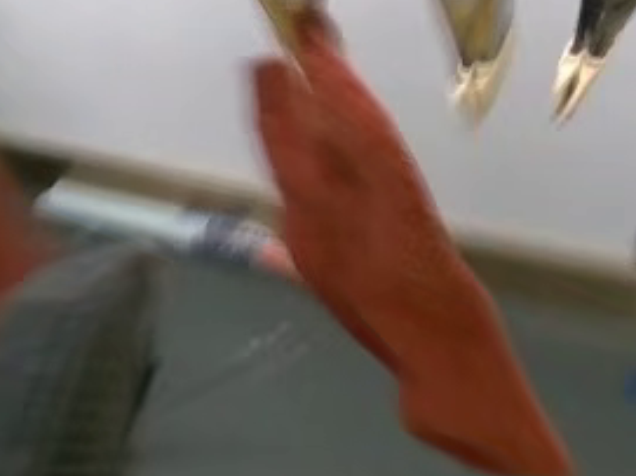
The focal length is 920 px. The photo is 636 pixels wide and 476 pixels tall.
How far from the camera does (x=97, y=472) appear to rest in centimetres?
7.8

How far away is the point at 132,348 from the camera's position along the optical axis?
88 millimetres

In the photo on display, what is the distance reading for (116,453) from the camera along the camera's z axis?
0.271 feet

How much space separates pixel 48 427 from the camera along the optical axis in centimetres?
7.1
